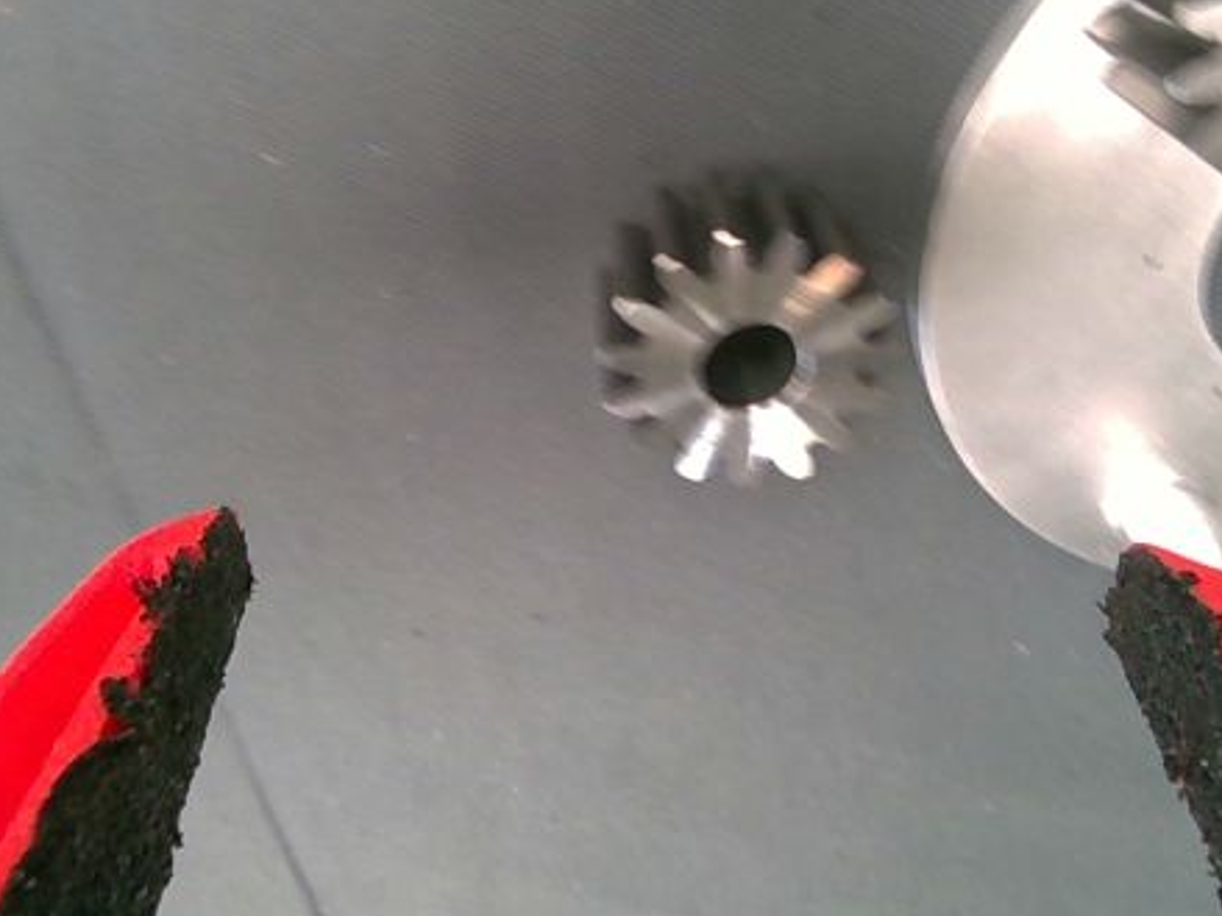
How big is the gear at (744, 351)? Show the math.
True size ≈ 4.6 cm
Endpoints: (731, 478), (764, 177)
Size in pixels = √((764 − 731)² + (478 − 177)²) = 303 px
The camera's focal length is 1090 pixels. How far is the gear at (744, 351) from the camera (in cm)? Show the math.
Depth = focal length × true size ÷ size in pixels = 1090 × 4.6 ÷ 303 = 16.5 cm
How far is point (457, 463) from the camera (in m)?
0.192
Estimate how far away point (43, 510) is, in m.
0.196
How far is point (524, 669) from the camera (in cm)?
21.5
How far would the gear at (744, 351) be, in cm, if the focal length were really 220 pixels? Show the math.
Depth = focal length × true size ÷ size in pixels = 220 × 4.6 ÷ 303 = 3.3 cm
